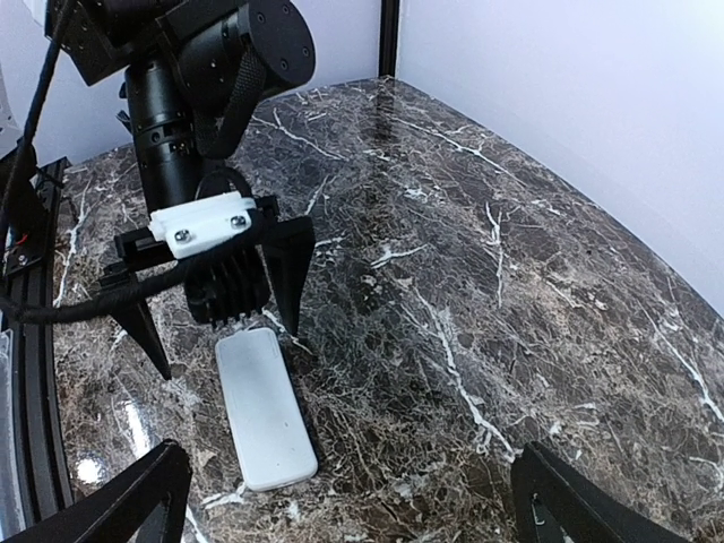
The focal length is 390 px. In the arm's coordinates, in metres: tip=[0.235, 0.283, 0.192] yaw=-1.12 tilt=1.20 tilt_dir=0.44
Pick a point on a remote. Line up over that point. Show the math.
Remote: pixel (266, 413)
Where the gripper would land: (345, 529)
Gap right in the picture ≈ -0.059 m
Gap up in the picture ≈ 0.082 m
Picture right, in the arm's axes = (cos(yaw), sin(yaw)) = (cos(-1.12), sin(-1.12)) = (0.436, -0.900)
Picture up, in the arm's axes = (-sin(yaw), cos(yaw)) = (0.900, 0.436)
Move = gap right × picture right + gap up × picture up = -0.059 × (0.436, -0.900) + 0.082 × (0.900, 0.436) = (0.048, 0.089) m
New position = tip + move = (0.235, 0.283) + (0.048, 0.089) = (0.283, 0.372) m
Distance to move = √(0.048² + 0.089²) = 0.101 m
Lined up before moving (within 0.02 m)? 0.101 ≥ 0.02, so no
